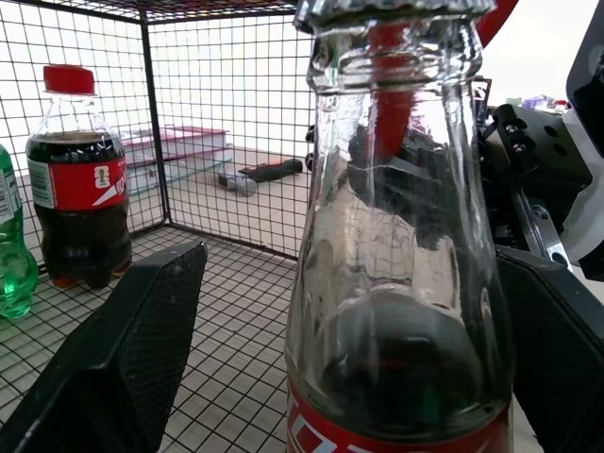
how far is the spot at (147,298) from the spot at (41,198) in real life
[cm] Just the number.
26.4
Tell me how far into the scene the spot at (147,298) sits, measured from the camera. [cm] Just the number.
6.5
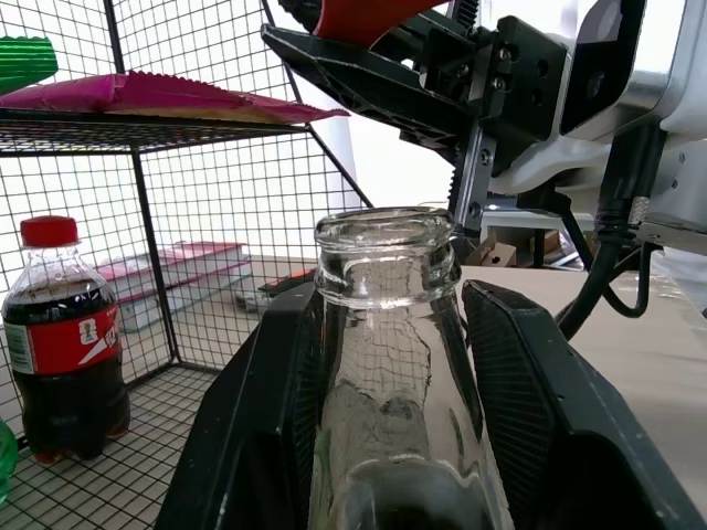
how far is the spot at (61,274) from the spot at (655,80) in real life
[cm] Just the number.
31.2
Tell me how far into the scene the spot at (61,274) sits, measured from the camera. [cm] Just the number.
27.2
